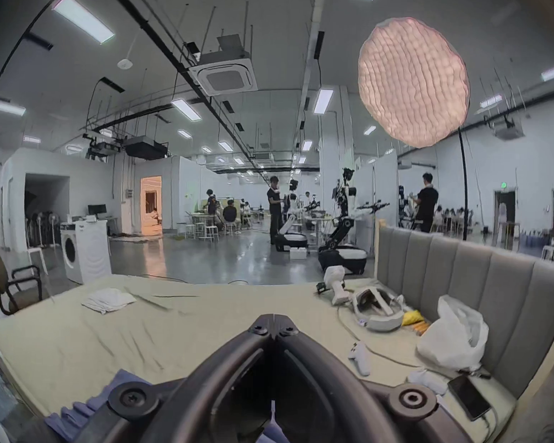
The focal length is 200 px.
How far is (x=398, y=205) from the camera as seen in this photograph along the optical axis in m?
2.542

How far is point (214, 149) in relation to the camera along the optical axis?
7.722 m

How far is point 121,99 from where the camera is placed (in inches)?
199.12

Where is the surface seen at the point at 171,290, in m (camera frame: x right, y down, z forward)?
(-0.624, 0.404, 1.050)

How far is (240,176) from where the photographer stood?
7779 millimetres

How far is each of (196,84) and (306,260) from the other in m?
4.385

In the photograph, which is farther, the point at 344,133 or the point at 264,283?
the point at 344,133

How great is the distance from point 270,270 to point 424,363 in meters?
2.709

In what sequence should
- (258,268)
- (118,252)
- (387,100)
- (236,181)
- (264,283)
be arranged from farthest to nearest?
1. (236,181)
2. (118,252)
3. (258,268)
4. (264,283)
5. (387,100)

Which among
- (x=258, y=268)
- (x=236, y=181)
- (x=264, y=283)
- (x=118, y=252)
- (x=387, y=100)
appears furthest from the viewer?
(x=236, y=181)

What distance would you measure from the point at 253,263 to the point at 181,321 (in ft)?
8.914

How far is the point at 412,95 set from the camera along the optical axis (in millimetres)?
900

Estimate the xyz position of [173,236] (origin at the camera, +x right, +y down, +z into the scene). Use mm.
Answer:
(-3518, 504, 6331)

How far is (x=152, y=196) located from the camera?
6878mm

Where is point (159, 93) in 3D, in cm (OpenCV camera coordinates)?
(-400.3, -446.1, 531.6)

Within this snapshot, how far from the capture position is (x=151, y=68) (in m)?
4.053

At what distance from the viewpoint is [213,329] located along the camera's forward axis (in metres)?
0.699

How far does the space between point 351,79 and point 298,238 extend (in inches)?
215.47

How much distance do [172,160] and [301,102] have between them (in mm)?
5067

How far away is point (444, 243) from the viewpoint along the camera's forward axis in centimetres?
61.4

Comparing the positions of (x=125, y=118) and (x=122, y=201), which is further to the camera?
(x=122, y=201)

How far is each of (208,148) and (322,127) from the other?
14.837 feet

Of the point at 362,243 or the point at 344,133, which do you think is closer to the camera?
the point at 362,243
